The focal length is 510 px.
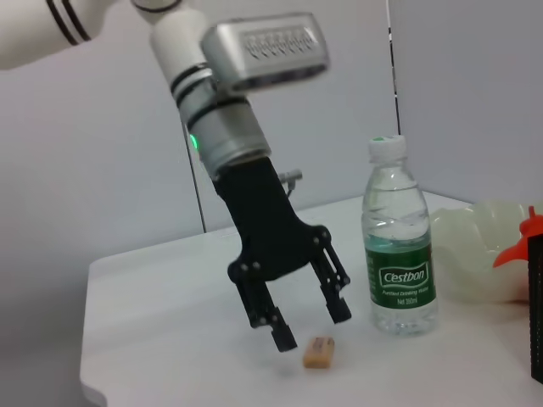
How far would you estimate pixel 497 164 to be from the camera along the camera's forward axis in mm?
762

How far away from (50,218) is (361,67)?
0.592 m

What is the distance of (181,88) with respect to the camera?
405 millimetres

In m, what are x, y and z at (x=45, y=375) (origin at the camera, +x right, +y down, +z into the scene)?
(-0.390, 0.288, 0.874)

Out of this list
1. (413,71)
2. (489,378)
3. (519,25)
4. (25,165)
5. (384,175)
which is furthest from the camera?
(413,71)

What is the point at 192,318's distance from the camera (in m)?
0.572

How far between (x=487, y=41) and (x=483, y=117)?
0.108 meters

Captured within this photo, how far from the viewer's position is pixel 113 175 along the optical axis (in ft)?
2.768

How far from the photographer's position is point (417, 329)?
1.524 ft

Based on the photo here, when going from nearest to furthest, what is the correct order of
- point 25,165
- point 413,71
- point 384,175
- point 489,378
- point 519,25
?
point 489,378
point 384,175
point 519,25
point 25,165
point 413,71

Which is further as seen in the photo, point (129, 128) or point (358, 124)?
point (358, 124)

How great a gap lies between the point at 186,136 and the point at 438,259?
498mm

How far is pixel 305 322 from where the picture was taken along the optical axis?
525 mm

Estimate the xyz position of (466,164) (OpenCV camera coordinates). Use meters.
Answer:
(0.304, -0.064, 0.832)

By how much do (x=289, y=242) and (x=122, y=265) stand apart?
465mm

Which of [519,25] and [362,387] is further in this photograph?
[519,25]

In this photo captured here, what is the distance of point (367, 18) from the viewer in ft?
3.023

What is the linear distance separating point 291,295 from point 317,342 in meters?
0.139

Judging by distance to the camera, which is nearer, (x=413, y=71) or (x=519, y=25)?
(x=519, y=25)

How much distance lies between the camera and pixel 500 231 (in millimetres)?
616

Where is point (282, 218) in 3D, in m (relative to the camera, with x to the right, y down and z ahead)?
(0.004, 0.011, 0.404)

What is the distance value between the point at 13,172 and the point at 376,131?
24.67 inches

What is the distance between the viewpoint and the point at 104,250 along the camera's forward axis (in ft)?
2.828
